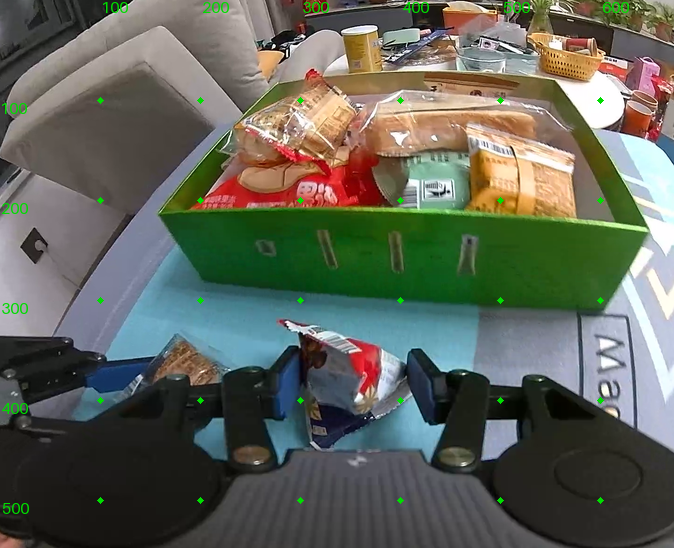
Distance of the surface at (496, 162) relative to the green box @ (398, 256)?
approx 7.1 cm
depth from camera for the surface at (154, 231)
Roughly 31.0 cm.
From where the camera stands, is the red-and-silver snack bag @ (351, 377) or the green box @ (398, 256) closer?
The red-and-silver snack bag, it seems.
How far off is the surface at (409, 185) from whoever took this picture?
18.1 cm.
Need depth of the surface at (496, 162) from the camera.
Estimated at 15.6 cm.
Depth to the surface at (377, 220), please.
About 15.9 cm.
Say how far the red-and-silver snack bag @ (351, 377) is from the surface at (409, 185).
10.9 cm
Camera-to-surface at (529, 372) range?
About 15.7 cm.
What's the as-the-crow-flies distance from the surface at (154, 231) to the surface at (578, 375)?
About 36.2 cm.
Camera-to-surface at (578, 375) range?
14.8 cm or so.
